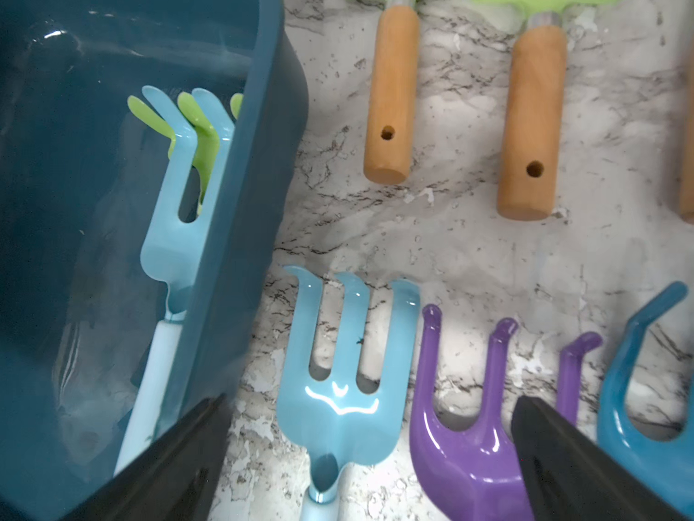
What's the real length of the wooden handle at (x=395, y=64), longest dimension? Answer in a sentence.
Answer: I'd guess 8.3 centimeters.
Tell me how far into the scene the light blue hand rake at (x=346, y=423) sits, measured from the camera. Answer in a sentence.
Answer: Its depth is about 15.3 centimeters.
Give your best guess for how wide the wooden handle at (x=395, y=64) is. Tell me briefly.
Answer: 2.1 centimeters or so.
